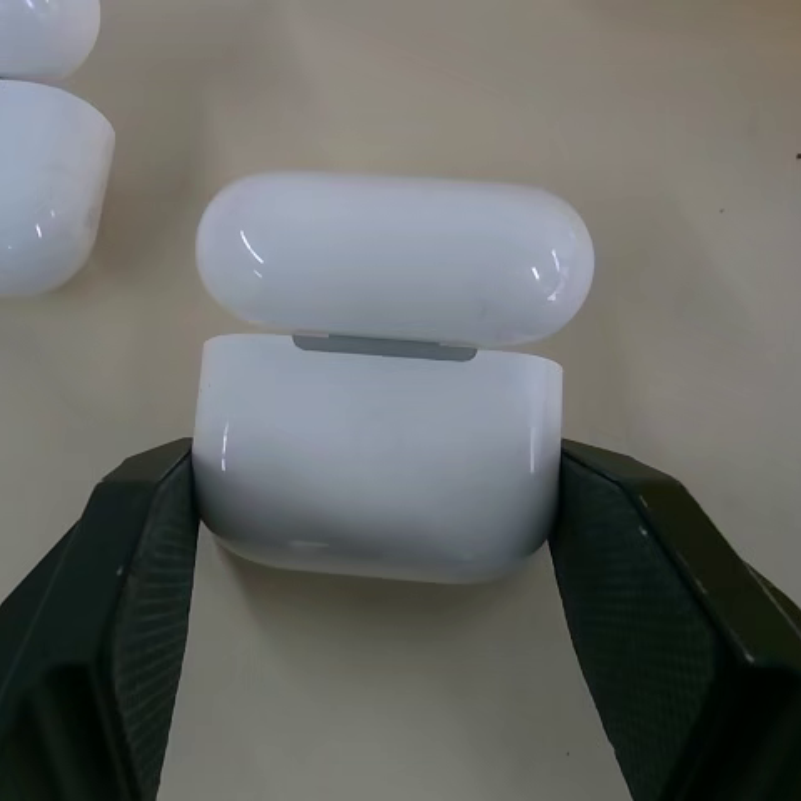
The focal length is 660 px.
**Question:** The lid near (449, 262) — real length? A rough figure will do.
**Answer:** I'd guess 47 mm.

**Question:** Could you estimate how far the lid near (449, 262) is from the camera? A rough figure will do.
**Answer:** It's 76 mm away.

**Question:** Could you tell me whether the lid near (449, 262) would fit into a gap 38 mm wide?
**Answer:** Yes

